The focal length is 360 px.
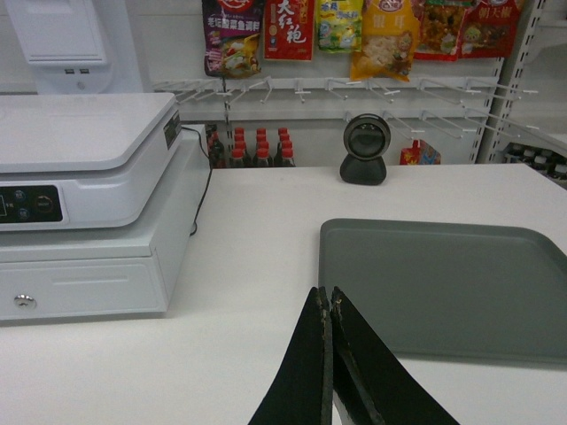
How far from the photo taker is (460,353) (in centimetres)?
37.1

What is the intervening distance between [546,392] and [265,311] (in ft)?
0.962

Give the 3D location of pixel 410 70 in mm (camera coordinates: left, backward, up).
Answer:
(-367, -1111, 464)

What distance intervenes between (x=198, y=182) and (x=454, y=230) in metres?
0.428

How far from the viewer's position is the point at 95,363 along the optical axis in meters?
0.362

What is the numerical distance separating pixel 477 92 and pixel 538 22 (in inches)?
9.43

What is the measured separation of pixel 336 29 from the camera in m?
1.009

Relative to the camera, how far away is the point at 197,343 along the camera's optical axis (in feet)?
1.268

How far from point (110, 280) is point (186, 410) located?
15.3 cm

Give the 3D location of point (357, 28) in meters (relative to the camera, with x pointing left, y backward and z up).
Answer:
(-0.184, -1.011, 0.540)

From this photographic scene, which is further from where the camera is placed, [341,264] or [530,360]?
[341,264]

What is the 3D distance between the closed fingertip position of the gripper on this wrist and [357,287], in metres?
0.372

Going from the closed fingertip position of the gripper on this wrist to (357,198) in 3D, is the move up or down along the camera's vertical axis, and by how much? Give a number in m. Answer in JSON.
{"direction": "up", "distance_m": 0.061}

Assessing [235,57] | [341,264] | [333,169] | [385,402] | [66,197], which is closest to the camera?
[385,402]

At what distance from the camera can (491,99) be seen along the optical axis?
1.187 metres

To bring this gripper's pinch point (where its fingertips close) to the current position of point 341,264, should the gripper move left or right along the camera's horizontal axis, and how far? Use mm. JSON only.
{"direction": "right", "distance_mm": 59}

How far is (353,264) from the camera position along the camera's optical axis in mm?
498

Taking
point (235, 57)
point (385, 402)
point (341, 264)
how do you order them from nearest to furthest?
point (385, 402) → point (341, 264) → point (235, 57)

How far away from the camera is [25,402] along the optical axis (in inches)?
12.91

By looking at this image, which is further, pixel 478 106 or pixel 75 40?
pixel 478 106

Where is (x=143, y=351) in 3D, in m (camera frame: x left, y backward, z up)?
(0.157, -0.375, -0.140)

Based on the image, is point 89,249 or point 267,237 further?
point 267,237

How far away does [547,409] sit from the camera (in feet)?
1.075

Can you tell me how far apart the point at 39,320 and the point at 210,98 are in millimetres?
872

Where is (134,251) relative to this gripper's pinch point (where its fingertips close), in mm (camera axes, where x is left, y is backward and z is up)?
(167, -258, -10)

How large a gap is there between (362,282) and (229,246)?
20.3 cm

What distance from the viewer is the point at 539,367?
36.6 centimetres
